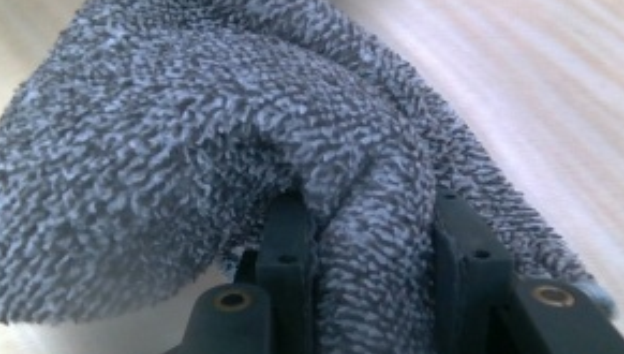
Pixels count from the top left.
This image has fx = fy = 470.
Q1. The grey terry cloth at pixel <189, 121> is how far from the camera (metres)?
A1. 0.081

Q2. The spot at <520, 299> is how far from the camera (metres)?
A2. 0.065

Q3. The spot at <425, 129> is how far from the camera (metres)?
A3. 0.099

